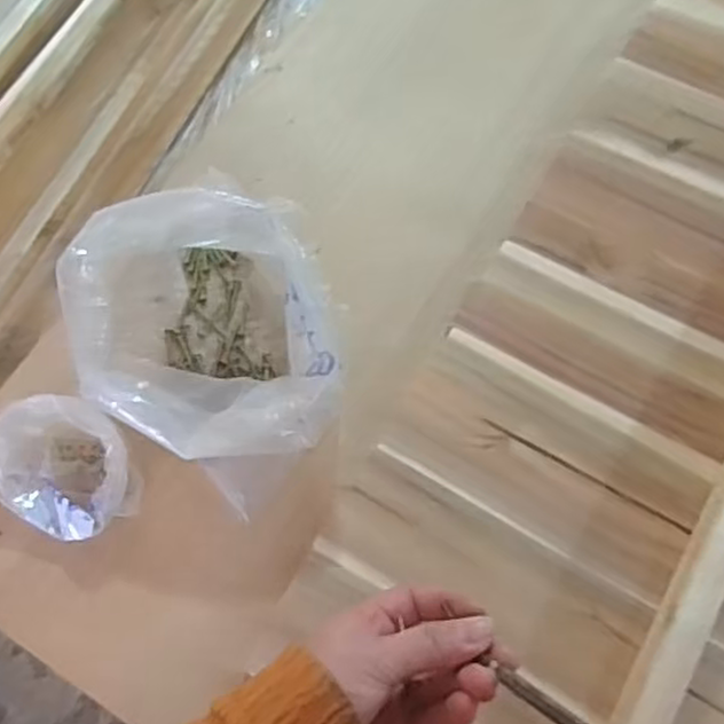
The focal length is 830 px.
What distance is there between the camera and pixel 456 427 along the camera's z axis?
2.060 ft

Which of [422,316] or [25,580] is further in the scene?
[422,316]

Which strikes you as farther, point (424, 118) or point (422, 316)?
point (424, 118)

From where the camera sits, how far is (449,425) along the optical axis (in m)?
0.629

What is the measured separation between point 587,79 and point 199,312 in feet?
1.345

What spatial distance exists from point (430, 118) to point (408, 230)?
4.68 inches

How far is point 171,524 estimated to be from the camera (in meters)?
0.582

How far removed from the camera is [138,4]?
2.661 ft

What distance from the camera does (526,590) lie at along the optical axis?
1.859 feet

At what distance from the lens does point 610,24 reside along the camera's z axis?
32.29 inches

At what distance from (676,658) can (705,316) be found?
0.270 m

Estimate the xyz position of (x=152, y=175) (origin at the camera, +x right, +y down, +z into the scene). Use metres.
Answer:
(-0.207, -0.181, 0.778)

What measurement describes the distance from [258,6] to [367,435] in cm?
51.0

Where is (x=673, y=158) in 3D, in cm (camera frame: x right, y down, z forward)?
(25.2, -17.1, 74.6)

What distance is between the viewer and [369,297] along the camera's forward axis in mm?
683

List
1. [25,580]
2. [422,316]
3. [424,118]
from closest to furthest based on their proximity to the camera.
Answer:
1. [25,580]
2. [422,316]
3. [424,118]

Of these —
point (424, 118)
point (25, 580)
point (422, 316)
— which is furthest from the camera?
point (424, 118)

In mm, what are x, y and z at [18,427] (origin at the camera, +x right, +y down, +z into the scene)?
(-251, 47, 566)

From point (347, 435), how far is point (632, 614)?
222 millimetres

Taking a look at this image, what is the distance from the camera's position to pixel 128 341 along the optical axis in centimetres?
63.2

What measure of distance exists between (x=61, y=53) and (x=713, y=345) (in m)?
0.634

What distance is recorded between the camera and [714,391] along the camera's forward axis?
651 millimetres

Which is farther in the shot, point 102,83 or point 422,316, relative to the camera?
point 102,83
